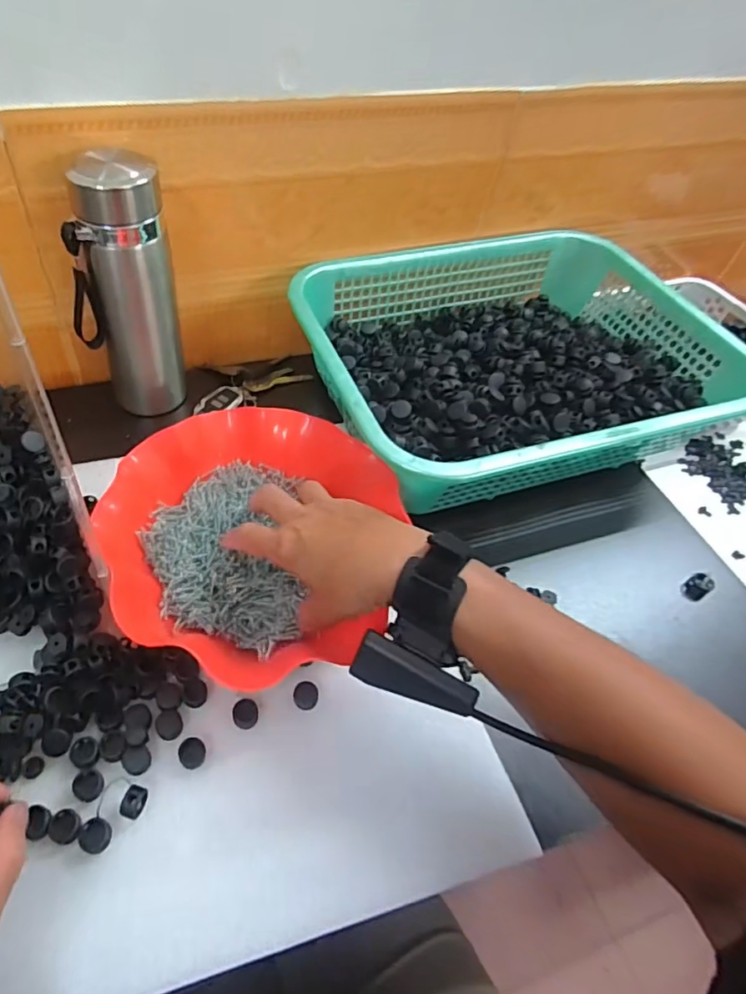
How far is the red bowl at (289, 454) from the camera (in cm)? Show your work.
Endpoints: (90, 518), (407, 518)
Real size ≈ 24.5 cm
Size in the image = 407 - 90 = 317 px
Focal length ≈ 550 px
Distance from the camera = focal length * real size / size in the image = 550 * 24.5 / 317 = 42.5 cm
